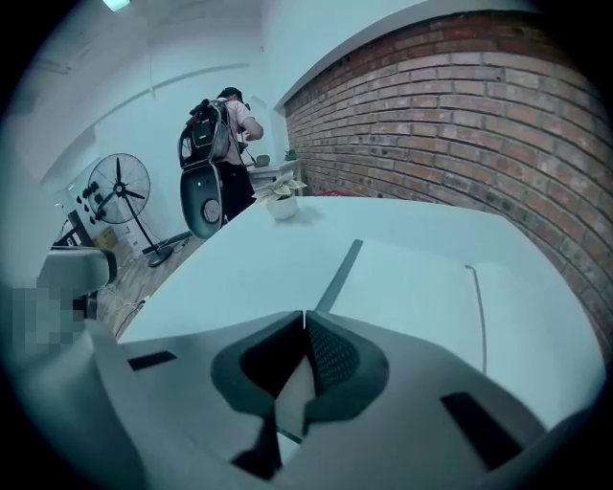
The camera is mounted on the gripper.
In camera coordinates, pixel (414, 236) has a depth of 8 in.
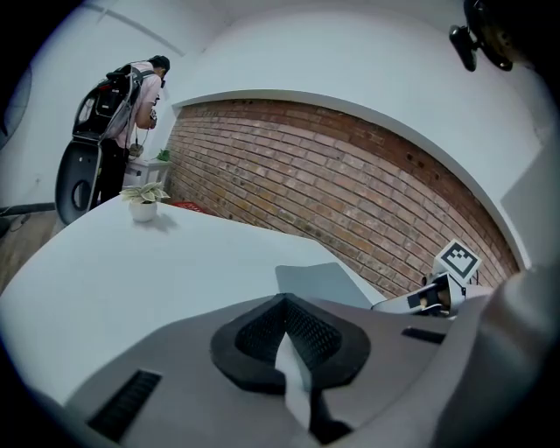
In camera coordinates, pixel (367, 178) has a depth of 22 in.
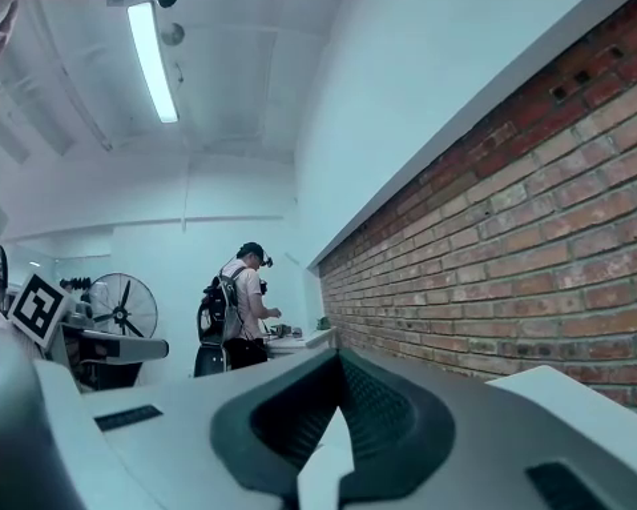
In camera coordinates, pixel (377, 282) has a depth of 43 in.
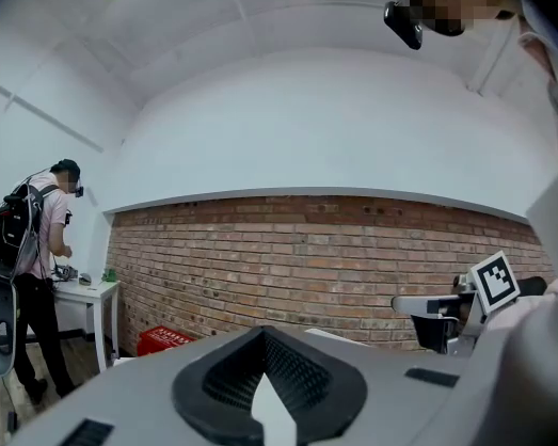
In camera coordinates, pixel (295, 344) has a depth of 3 in.
